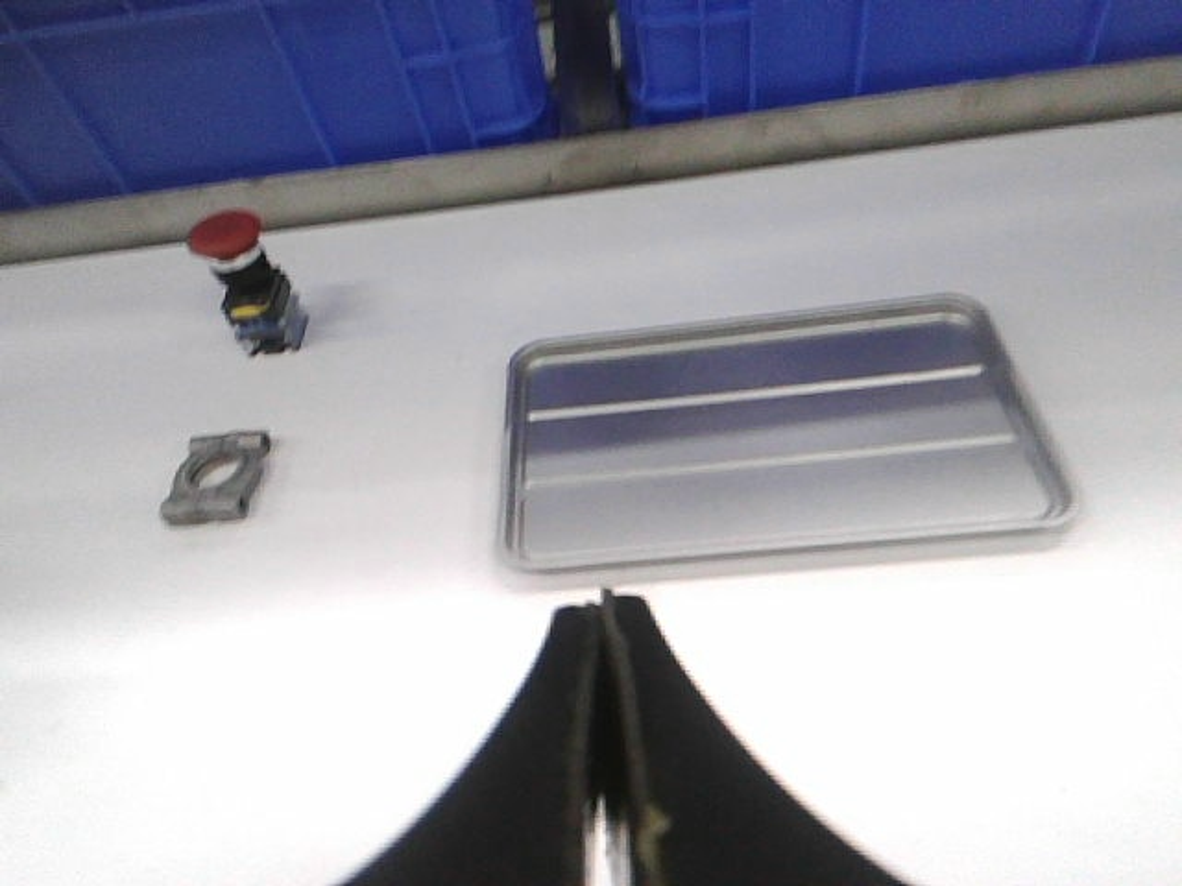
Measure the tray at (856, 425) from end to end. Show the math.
True span ≈ 23.5 cm
Edge pixels: (505, 456), (1031, 409)
Apparent span = √((1031 − 505)² + (456 − 409)²) = 528 px
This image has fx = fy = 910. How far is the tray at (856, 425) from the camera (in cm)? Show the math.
Depth = focal length × true span ÷ apparent span = 910 × 23.5 ÷ 528 = 40.5 cm
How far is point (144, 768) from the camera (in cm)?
35.0
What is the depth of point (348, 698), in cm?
35.8
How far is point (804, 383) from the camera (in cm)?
43.7
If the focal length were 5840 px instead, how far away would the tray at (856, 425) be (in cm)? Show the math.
Depth = focal length × true span ÷ apparent span = 5840 × 23.5 ÷ 528 = 259.9 cm
